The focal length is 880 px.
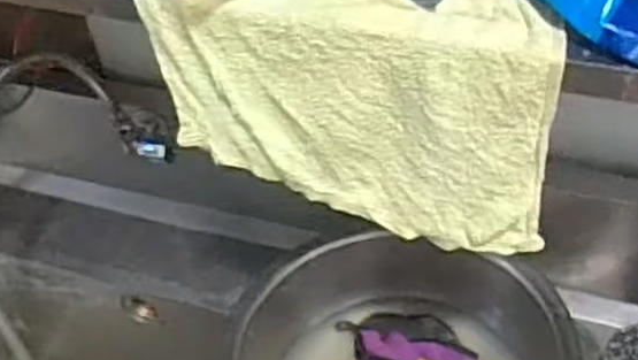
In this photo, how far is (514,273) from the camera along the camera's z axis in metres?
0.900

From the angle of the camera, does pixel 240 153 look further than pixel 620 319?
No

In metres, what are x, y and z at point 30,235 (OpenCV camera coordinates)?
(-0.370, 0.071, 1.149)

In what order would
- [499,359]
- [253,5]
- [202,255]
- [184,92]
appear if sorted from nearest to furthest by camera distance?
[253,5] < [184,92] < [499,359] < [202,255]

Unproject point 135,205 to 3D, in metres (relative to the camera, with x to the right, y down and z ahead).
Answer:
(-0.245, 0.034, 1.189)

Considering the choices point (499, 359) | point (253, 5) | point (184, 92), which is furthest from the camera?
point (499, 359)

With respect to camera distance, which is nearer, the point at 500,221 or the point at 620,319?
the point at 500,221

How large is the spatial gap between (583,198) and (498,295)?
0.183 metres

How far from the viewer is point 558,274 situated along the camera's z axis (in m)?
1.015

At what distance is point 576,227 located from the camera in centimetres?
100.9

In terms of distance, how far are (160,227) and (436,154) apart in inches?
24.44

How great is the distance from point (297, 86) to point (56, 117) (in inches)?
31.44

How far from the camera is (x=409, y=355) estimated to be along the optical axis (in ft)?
2.953

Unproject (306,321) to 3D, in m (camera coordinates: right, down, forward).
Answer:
(-0.014, 0.152, 0.940)

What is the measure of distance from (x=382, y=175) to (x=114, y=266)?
0.556 metres

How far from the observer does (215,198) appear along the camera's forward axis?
1.294 metres

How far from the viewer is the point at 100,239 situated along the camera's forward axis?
1.134 meters

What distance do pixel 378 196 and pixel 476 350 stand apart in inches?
14.03

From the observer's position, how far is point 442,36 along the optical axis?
541 mm

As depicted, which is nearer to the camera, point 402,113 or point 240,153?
point 402,113

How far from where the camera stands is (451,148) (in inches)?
23.21

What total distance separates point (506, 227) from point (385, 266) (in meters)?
0.346

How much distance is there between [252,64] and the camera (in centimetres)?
61.4
